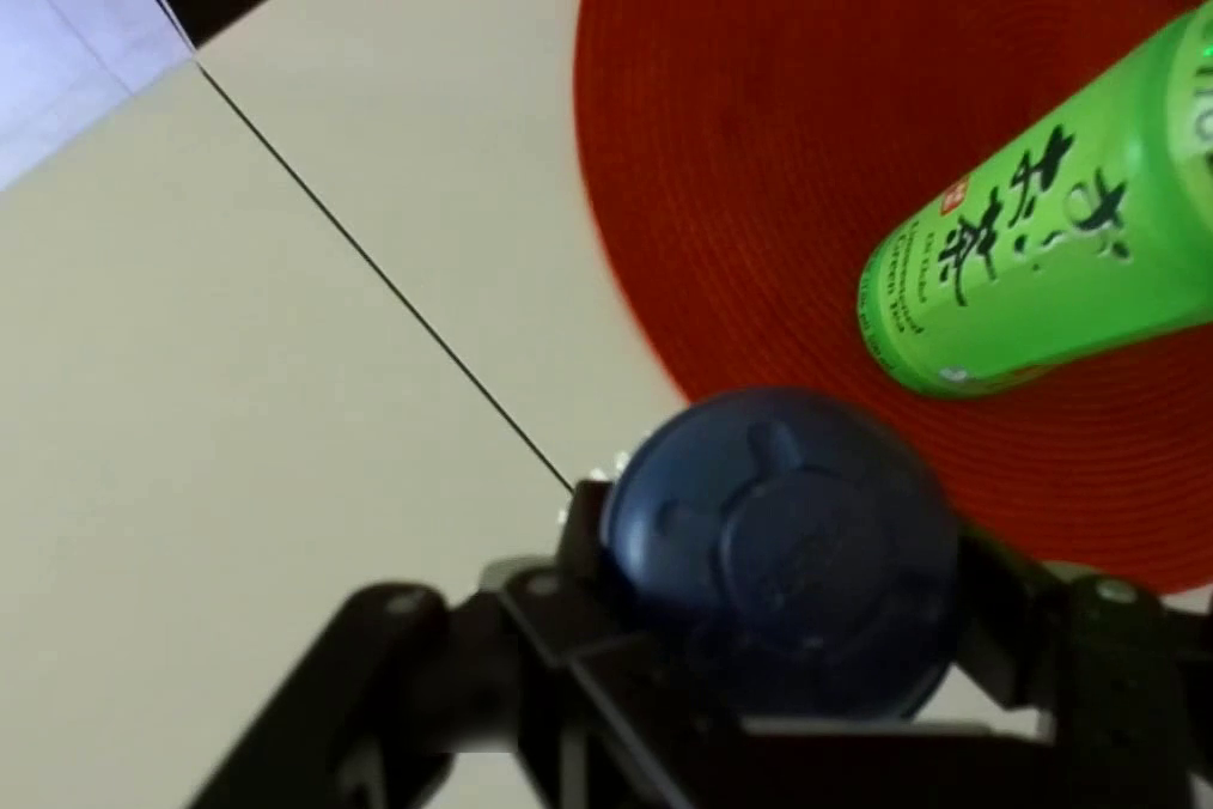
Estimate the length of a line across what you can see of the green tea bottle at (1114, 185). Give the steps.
True size ≈ 5.9 cm
Opposite edges: (1087, 85), (1156, 334)
Size in pixels = sqrt((1156 - 1087)^2 + (334 - 85)^2) = 258 px
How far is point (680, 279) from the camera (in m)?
0.308
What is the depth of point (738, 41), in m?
0.322
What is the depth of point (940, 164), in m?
0.325
